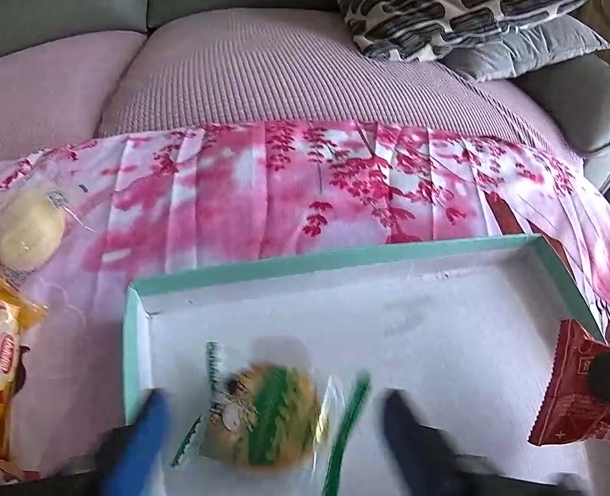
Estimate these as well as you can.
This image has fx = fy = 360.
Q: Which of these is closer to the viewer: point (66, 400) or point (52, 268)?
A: That's point (66, 400).
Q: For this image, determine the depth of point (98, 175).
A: Point (98, 175) sits about 25.7cm away.
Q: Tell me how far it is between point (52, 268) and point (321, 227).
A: Around 18.8cm, point to point.
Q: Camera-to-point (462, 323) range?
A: Estimated at 20.9cm.
